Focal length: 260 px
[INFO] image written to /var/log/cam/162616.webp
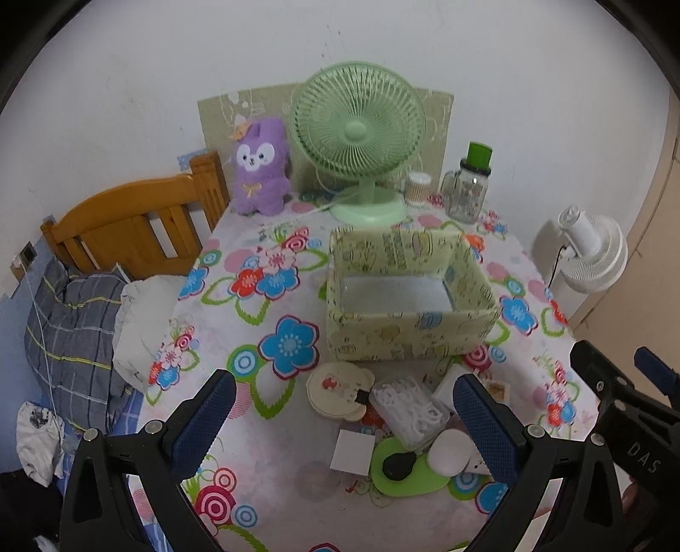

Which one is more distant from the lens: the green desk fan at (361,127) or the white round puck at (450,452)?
the green desk fan
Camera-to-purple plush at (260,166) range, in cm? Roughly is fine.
about 48 cm
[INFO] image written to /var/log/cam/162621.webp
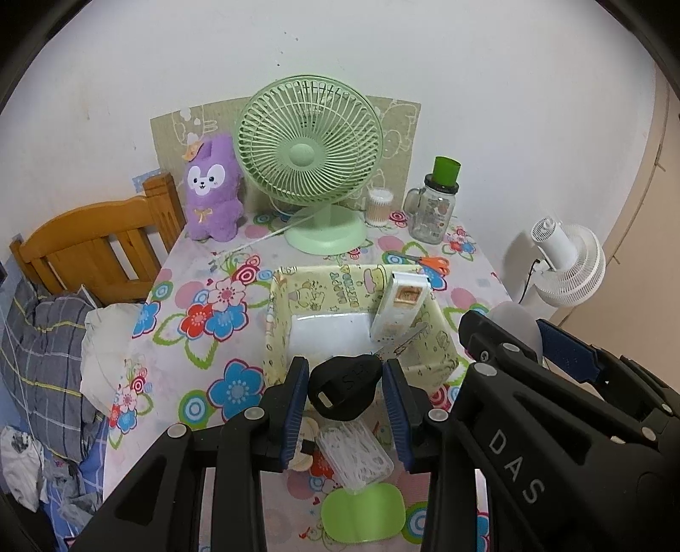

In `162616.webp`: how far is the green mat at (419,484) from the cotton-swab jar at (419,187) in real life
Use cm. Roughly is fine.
about 57 cm
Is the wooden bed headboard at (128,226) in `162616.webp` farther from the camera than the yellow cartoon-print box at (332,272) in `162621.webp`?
yes
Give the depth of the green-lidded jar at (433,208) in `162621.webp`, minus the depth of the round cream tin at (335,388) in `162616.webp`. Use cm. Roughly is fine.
18 cm
